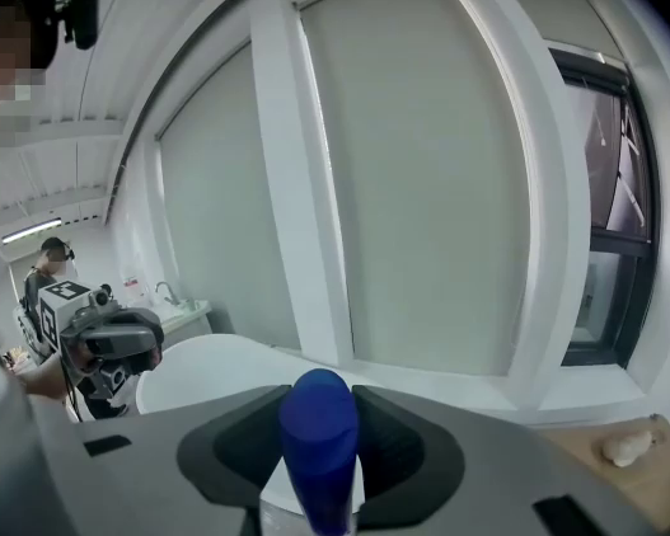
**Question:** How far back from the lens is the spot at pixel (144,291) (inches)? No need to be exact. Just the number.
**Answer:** 72

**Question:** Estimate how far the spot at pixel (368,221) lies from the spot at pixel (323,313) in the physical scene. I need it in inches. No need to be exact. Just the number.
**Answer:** 17

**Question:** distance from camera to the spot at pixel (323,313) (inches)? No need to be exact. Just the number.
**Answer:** 32

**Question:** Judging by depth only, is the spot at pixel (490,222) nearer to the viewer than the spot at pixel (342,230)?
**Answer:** yes

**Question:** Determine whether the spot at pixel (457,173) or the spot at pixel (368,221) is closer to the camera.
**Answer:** spot at pixel (457,173)

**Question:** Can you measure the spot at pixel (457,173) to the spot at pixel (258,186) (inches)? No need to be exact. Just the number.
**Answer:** 37

